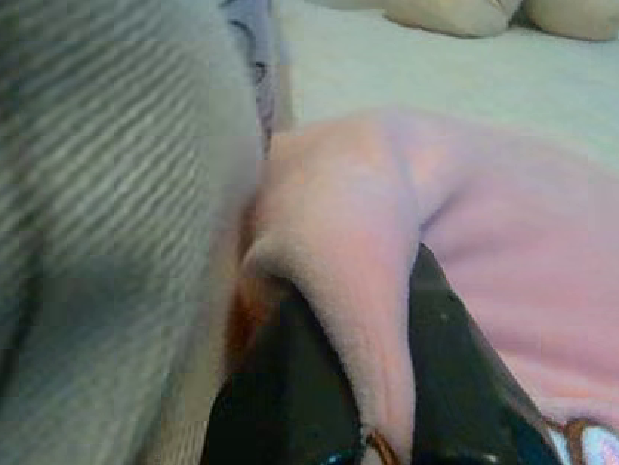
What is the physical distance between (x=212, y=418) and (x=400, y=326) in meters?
0.023

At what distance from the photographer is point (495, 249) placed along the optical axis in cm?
11.2

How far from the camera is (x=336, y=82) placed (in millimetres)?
890

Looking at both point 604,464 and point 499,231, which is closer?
point 604,464

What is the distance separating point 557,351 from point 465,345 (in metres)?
0.043

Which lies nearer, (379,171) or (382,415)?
(382,415)

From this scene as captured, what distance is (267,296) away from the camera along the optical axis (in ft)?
0.261

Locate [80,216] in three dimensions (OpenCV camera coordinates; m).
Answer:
(-0.022, -0.002, 0.059)

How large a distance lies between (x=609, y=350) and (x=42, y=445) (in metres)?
0.090

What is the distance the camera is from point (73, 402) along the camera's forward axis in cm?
6.4

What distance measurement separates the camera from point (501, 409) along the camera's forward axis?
2.40 inches

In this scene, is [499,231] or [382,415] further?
[499,231]

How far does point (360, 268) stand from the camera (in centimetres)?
7.2

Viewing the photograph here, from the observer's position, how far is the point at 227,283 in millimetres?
86

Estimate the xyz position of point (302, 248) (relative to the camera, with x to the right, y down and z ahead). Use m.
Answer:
(-0.001, 0.002, 0.075)

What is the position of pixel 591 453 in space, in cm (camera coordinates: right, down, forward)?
(3.8, 3.0, 8.2)

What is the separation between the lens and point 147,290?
0.216ft

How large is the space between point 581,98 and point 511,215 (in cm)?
91.3

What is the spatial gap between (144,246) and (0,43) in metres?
0.026

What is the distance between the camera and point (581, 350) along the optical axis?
0.103m

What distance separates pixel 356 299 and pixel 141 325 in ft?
0.078
